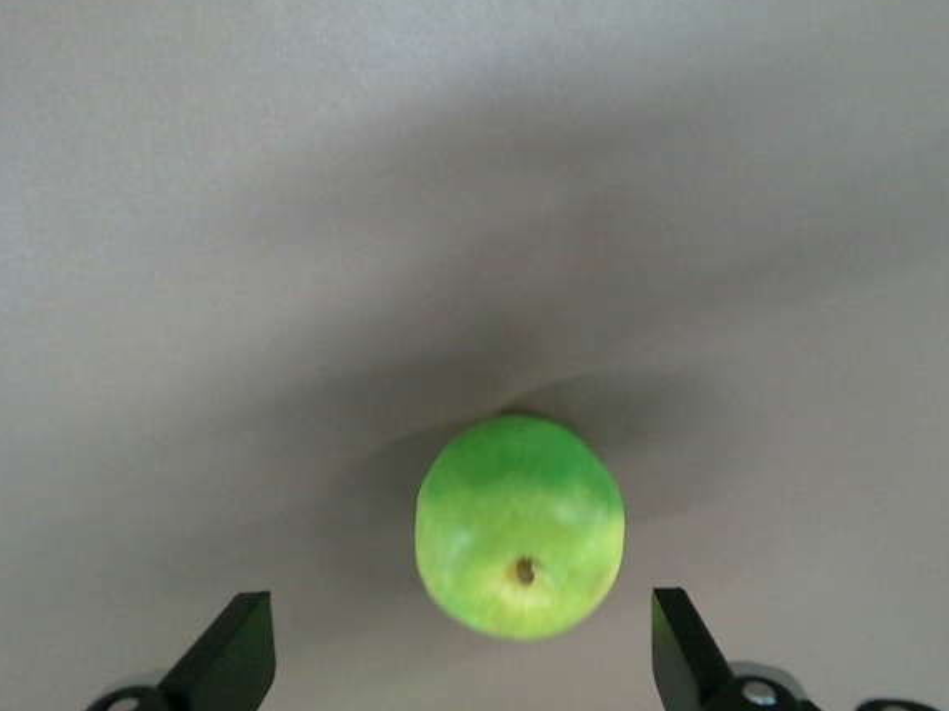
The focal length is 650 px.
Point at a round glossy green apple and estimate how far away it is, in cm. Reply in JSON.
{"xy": [518, 507], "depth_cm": 22.3}
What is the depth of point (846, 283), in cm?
25.0
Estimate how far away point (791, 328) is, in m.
0.259
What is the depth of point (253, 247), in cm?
24.7
